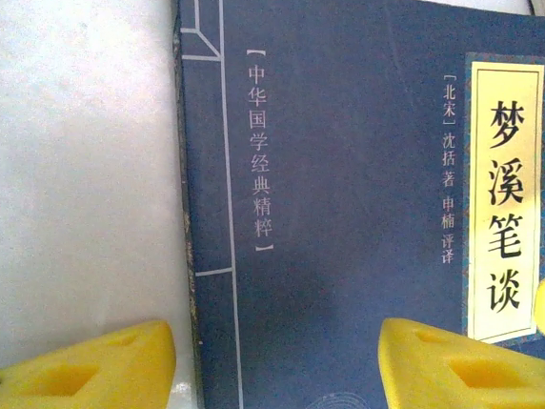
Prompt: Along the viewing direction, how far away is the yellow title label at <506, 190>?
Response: 12.1 centimetres.

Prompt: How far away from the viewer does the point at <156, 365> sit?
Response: 8.3 centimetres.

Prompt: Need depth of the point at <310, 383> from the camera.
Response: 10.0 centimetres.

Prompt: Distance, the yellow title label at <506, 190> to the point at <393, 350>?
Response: 7.2 centimetres.

